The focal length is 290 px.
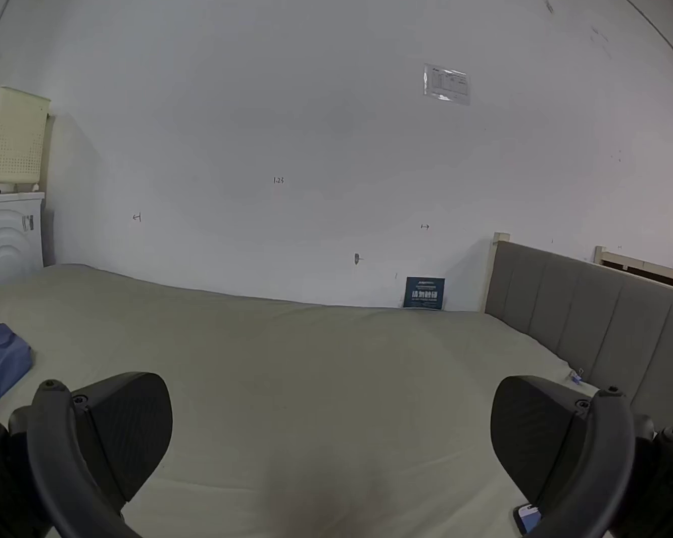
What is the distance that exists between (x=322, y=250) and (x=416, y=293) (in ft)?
1.457

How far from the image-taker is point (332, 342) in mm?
809

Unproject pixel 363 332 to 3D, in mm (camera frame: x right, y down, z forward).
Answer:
(83, 200, 894)

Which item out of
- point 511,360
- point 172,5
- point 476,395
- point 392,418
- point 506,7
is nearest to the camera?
point 392,418

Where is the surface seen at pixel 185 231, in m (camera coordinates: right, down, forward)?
(-0.629, -0.144, 1.086)

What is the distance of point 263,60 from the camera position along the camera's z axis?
3.078ft

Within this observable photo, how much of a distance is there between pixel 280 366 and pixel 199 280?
2.231 feet

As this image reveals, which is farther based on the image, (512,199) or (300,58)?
(512,199)

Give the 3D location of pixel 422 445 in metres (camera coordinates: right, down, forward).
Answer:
(0.147, 0.311, 0.431)

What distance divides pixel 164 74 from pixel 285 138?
25.94 inches

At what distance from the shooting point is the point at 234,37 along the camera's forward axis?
0.897 metres

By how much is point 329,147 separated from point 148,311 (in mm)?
886

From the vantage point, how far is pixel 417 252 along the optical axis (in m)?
1.169

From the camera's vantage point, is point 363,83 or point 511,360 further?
point 363,83

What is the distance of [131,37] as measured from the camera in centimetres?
83.0

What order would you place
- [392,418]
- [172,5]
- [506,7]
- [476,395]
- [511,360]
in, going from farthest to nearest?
[506,7]
[172,5]
[511,360]
[476,395]
[392,418]

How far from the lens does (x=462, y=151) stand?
1.082 m

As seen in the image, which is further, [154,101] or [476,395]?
[154,101]

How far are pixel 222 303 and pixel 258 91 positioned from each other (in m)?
0.842

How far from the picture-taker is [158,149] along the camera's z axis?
99.7 cm

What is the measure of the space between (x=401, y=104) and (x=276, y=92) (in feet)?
1.689

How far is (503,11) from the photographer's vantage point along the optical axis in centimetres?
90.4

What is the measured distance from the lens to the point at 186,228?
1.083 m
